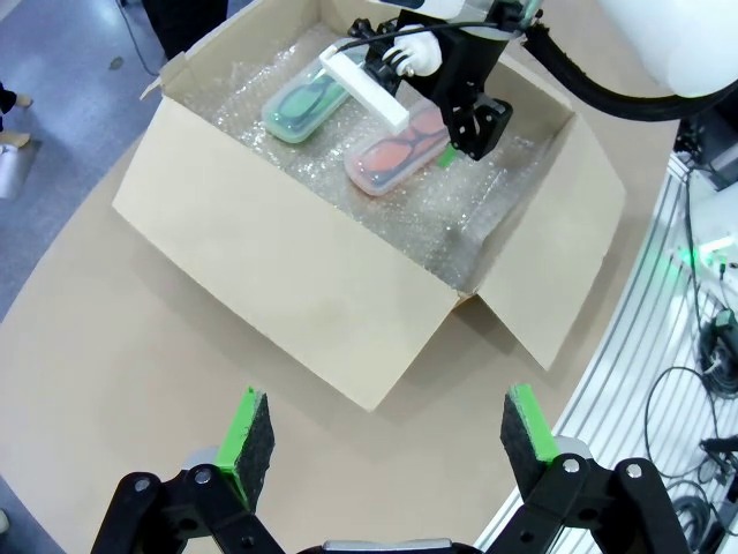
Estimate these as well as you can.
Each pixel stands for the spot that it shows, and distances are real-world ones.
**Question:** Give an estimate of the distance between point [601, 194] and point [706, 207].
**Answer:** It comes to 48.2 centimetres.

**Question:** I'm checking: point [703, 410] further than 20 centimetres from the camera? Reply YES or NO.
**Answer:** YES

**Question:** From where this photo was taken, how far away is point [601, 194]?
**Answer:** 39.1 centimetres, roughly.

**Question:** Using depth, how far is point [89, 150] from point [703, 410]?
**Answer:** Somewhere around 201.2 centimetres.

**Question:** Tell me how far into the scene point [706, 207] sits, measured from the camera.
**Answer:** 62.3 centimetres from the camera.

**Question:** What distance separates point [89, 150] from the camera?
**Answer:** Roughly 131.4 centimetres from the viewpoint.

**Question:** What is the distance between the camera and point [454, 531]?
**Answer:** About 37.3 centimetres.

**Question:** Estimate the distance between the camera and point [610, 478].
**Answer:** About 9.1 centimetres from the camera.

